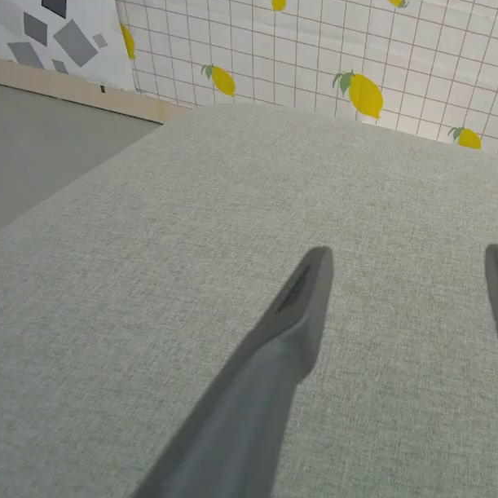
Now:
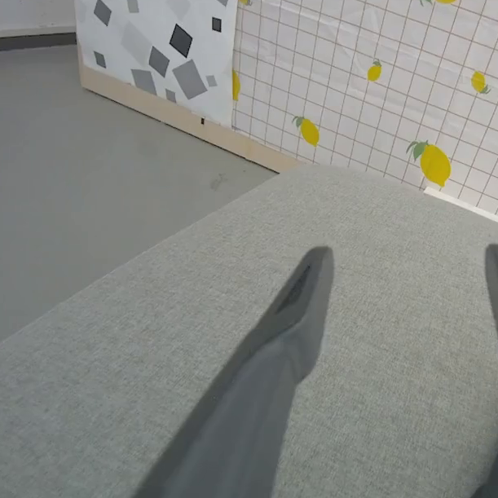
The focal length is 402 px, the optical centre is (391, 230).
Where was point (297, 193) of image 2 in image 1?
[187, 137]
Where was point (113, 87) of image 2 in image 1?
out of view
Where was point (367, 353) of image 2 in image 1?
[273, 296]
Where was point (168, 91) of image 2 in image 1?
[55, 62]
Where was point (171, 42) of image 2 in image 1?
[43, 3]
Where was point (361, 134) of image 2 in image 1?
[280, 74]
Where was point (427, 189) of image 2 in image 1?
[362, 124]
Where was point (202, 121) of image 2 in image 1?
[102, 88]
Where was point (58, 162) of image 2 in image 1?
out of view
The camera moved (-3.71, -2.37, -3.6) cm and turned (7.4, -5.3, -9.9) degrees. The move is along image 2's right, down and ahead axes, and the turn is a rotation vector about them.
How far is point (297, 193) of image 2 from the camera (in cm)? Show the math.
In image 1: (187, 137)
Lens distortion: small
With the camera's turn undone = (187, 137) rotated by (-7.4, 5.3, 9.9) degrees = (249, 164)
Disparity in x = 249 - 297 = -48 px
Pixels from centre = 249 - 391 = -142 px
Depth = (focal length * move right - pixels from centre * move ahead) / disparity = (402 * (-3.71) - (-142) * (-3.6)) / (-48) = (-1491.42 - 511.2) / (-48) = -2002.62 / (-48) = 41.7 cm
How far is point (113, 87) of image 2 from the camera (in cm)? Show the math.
In image 1: out of view, so can't triangulate
Estimated depth: about 122.1 cm
